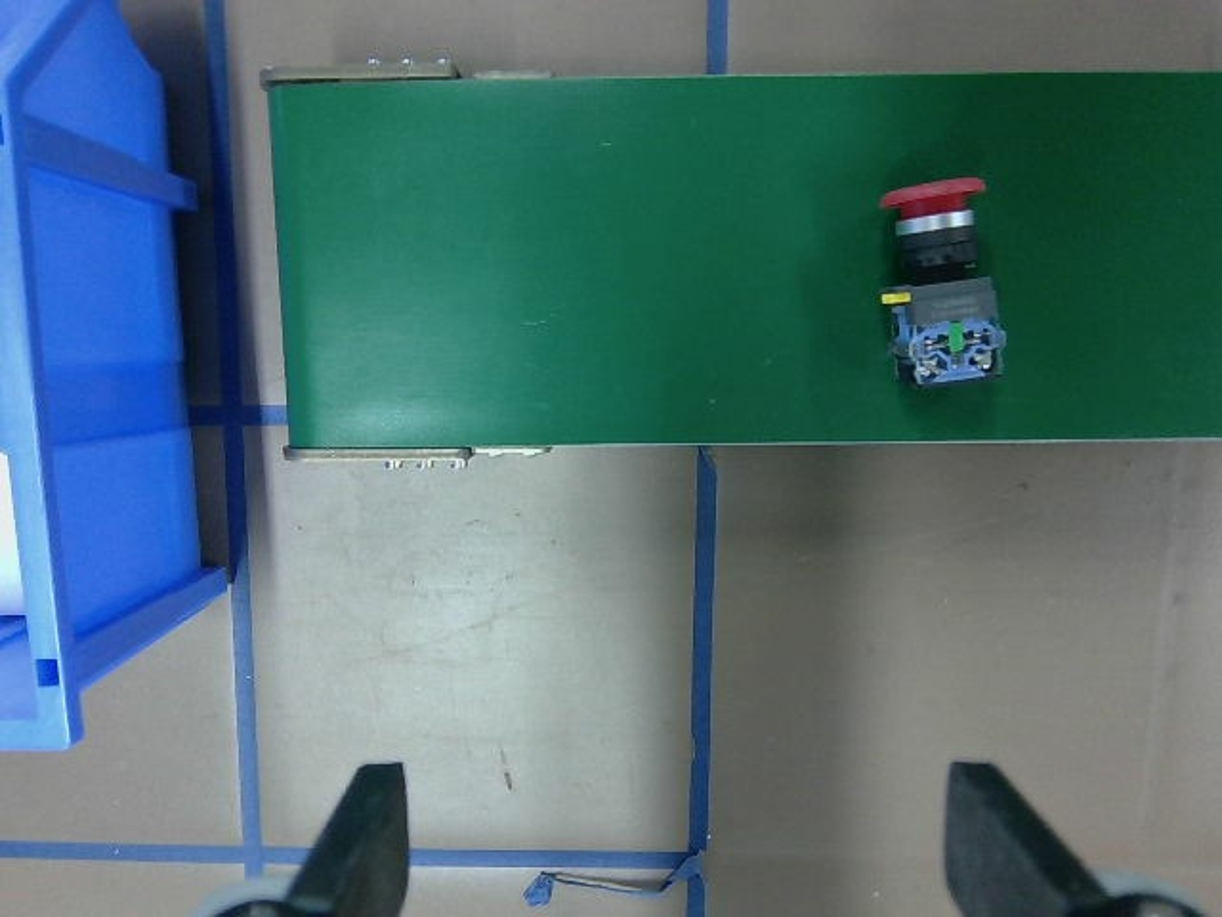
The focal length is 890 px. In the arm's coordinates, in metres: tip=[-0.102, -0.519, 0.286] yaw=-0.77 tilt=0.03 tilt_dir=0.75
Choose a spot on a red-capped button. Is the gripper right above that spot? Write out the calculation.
Red-capped button: at (948, 195)
Going straight down, the gripper lands at: (644, 526)
Error right in the image ≈ 0.122 m
Error up in the image ≈ 0.145 m
Image right, in the arm's axes = (cos(yaw), sin(yaw)) = (cos(-0.77), sin(-0.77)) = (0.718, -0.696)
Image up, in the arm's axes = (-sin(yaw), cos(yaw)) = (0.696, 0.718)
Move = error right · image right + error up · image up = 0.122 · (0.718, -0.696) + 0.145 · (0.696, 0.718) = (0.189, 0.019) m
Target = tip + move = (-0.102, -0.519) + (0.189, 0.019) = (0.087, -0.500) m
Distance to move = √(0.189² + 0.019²) = 0.190 m
Lined up (within 0.02 m)? 0.190 ≥ 0.02, so no
